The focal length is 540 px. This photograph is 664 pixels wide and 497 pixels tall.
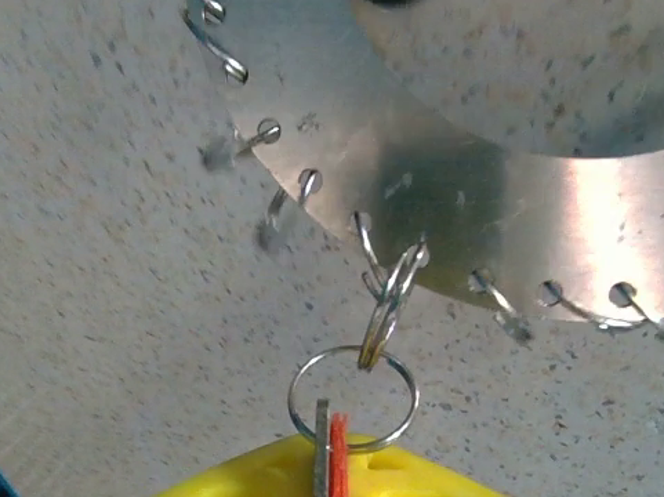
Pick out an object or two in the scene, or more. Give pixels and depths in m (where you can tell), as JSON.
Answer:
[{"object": "small split ring", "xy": [352, 399]}, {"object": "red-headed key", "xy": [333, 490], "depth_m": 0.064}]

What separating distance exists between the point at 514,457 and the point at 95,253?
0.186 meters

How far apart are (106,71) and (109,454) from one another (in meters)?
0.234

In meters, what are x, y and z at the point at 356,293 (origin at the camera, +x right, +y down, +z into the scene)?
(0.009, 0.016, 0.186)

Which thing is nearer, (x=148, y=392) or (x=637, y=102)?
(x=637, y=102)

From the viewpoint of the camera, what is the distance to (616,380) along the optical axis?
6.58 inches

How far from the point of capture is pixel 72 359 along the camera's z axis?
0.274 meters

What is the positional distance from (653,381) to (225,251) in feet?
0.483

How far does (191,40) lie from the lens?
161 millimetres

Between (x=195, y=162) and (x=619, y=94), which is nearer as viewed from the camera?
(x=619, y=94)

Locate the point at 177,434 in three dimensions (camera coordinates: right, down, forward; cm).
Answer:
(-8.0, 9.6, 27.4)

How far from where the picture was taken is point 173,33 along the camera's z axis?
16.2cm

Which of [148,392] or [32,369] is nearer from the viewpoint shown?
[148,392]

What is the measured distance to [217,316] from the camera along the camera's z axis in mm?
218

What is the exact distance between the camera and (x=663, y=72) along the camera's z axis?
12.4cm

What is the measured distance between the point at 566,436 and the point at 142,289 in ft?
0.569

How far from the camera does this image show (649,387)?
16.4 cm

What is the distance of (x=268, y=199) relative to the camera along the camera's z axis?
0.180m
